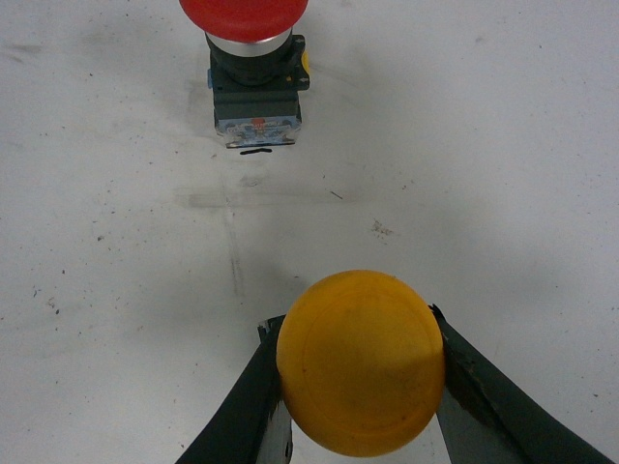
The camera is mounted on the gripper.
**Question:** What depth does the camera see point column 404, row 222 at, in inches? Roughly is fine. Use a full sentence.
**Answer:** The distance between the camera and point column 404, row 222 comes out to 7in.

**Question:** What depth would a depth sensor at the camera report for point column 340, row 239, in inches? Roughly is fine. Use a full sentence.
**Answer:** The camera depth at point column 340, row 239 is 7in.

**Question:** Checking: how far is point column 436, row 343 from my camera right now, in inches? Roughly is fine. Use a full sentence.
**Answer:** The distance between the lens and point column 436, row 343 is 3in.

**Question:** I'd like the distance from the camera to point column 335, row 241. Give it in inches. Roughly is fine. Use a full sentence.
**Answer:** Relative to the camera, point column 335, row 241 sits at a depth of 7in.

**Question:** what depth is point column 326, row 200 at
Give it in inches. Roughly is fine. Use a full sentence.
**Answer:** The z-distance from the camera to point column 326, row 200 is 7in.

